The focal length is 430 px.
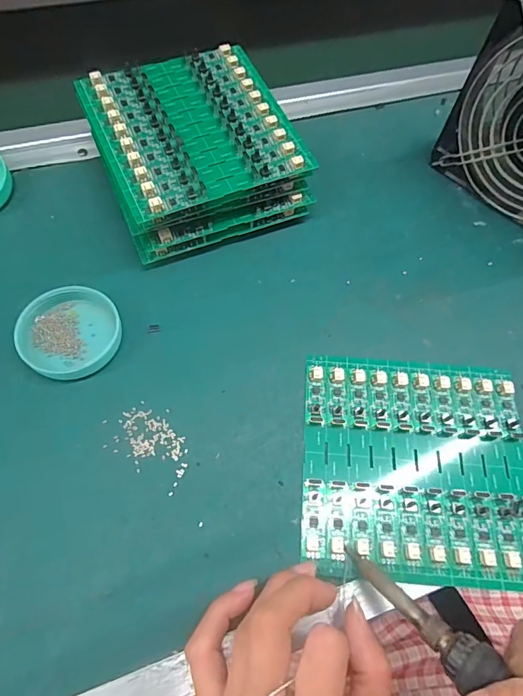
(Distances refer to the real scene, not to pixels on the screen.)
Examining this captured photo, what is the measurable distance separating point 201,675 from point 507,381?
25.1 cm

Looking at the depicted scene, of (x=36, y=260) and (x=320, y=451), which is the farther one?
(x=36, y=260)

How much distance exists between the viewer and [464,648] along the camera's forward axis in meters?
0.185

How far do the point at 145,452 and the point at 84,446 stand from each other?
3.8 cm

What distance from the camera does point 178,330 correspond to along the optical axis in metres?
0.305

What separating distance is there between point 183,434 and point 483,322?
23.4cm

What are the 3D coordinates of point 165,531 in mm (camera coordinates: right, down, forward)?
(-55, 105, 248)

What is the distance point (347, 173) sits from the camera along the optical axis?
1.253 feet

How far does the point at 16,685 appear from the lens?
0.214m

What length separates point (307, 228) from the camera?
35.1 centimetres

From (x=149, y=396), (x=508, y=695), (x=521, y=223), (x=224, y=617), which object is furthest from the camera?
(x=521, y=223)

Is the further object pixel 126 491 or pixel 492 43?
pixel 492 43

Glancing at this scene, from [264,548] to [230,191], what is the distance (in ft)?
0.752

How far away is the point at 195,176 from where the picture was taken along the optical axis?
29.4 cm

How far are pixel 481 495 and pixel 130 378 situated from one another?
0.761 feet

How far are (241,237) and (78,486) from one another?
0.689 ft

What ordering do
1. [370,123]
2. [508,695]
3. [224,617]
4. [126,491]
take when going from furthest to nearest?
[370,123] → [126,491] → [224,617] → [508,695]

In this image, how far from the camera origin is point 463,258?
0.348 meters

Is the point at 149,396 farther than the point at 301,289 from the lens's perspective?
No

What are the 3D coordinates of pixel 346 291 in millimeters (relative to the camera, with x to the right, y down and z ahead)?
(64, -43, 328)

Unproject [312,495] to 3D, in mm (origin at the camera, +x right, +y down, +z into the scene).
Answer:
(31, 88, 259)

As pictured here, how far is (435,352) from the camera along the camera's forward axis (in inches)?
12.28

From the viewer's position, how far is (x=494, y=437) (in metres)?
0.277
